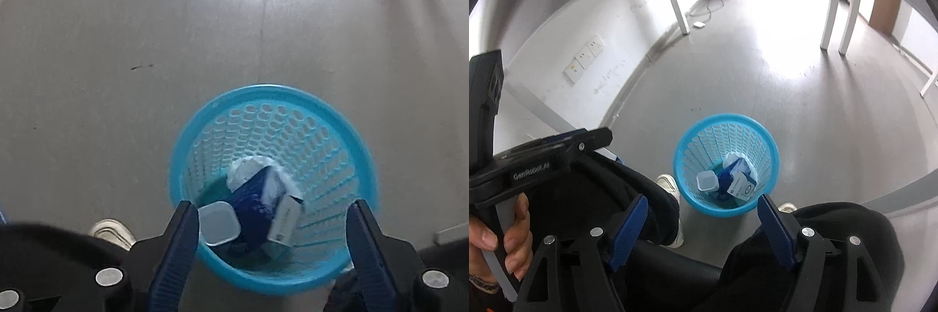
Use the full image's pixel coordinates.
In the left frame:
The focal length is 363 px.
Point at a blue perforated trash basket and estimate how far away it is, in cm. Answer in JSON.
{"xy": [328, 140], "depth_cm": 51.8}
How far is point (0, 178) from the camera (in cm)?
54.1
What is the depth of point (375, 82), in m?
0.868
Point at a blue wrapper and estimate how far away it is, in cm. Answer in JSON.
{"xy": [254, 190], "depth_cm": 59.3}
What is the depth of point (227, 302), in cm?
56.9
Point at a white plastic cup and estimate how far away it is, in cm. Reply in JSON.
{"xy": [216, 223], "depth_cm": 51.6}
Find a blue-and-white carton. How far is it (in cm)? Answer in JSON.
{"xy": [284, 222], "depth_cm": 51.4}
